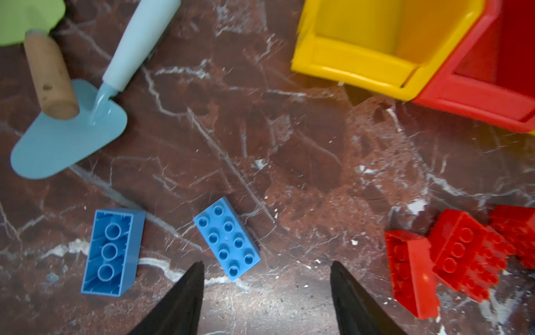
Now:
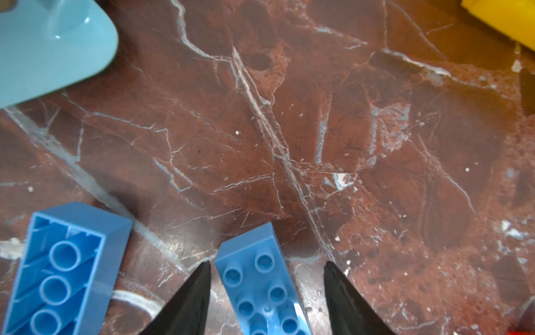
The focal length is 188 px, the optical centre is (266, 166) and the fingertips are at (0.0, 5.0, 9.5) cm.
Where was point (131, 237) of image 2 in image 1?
[145, 223]
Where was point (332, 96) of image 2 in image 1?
[245, 119]
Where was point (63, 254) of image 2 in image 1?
[112, 230]
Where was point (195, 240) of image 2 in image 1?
[183, 216]
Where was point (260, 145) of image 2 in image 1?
[211, 154]
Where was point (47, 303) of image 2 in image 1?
[106, 260]
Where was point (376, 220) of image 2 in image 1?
[286, 181]
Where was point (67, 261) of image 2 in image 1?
[114, 234]
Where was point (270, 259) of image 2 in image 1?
[220, 208]
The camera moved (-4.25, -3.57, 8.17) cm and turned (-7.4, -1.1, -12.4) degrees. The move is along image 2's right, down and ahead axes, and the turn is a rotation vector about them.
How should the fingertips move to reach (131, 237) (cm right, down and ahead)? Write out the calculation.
In image 1: (145, 223)
Lens distortion: small
With the camera's turn undone = (145, 223) rotated by (7.4, 1.1, 12.4) degrees = (146, 171)
Shift in y = 171 − 237 = -66 px
Pixels from centre = 171 − 166 = 5 px
Depth = (focal length × move down − pixels from centre × move ahead) / shift = (188 × (-3.57) − 5 × 8.17) / (-66) = (-671.16 − 40.85) / (-66) = -712.01 / (-66) = 10.8 cm
Right of the camera ≈ -7.8 cm
Down from the camera ≈ 3.9 cm
From the fingertips = (right, down, depth) − fingertips = (-7.8, 3.9, 10.8) − (0.0, 5.0, 9.5) = (-7.8, -1.1, 1.3) cm
Between the fingers? no
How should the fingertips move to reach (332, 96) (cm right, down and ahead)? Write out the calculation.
In image 1: (245, 119)
Lens distortion: small
With the camera's turn undone = (245, 119) rotated by (7.4, 1.1, 12.4) degrees = (262, 89)
Shift in x = 262 − 332 = -70 px
Pixels from centre = 262 − 266 = -4 px
Depth = (focal length × move right − pixels from centre × move ahead) / shift = (188 × (-4.25) − (-4) × 8.17) / (-70) = (-799 − (-32.68)) / (-70) = -766.32 / (-70) = 10.9 cm
Right of the camera ≈ 3.9 cm
Down from the camera ≈ -3.8 cm
From the fingertips = (right, down, depth) − fingertips = (3.9, -3.8, 10.9) − (0.0, 5.0, 9.5) = (3.9, -8.8, 1.4) cm
Between the fingers? no
